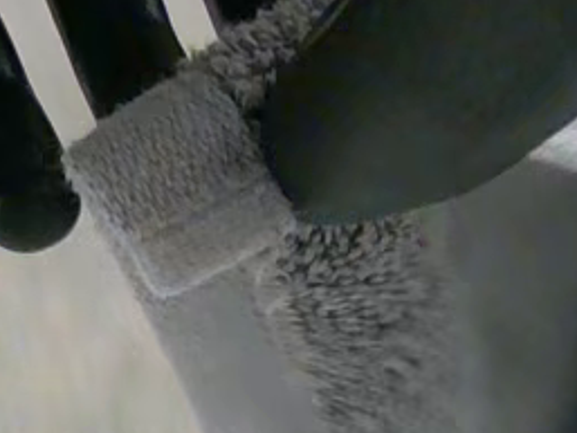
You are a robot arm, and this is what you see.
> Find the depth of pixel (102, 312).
58.9 cm.
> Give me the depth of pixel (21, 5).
56.8 cm.
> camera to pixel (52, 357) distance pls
57.9 cm.
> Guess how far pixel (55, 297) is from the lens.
57.9 cm.
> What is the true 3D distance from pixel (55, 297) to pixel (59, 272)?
1.7 cm.
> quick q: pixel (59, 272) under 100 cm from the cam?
Yes.
